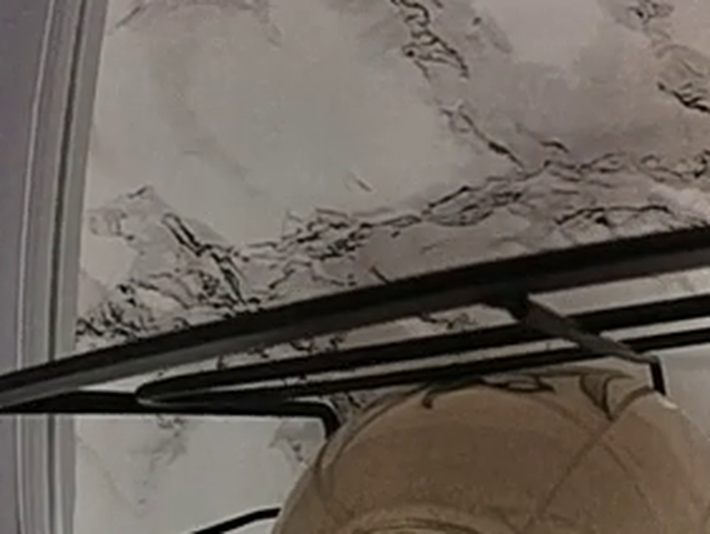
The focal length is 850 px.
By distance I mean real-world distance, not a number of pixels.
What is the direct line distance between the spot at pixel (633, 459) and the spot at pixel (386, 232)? Roughly 11.4 cm
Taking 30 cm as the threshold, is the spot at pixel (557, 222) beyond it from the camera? No
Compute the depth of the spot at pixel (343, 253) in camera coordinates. Roughly 25.2 cm
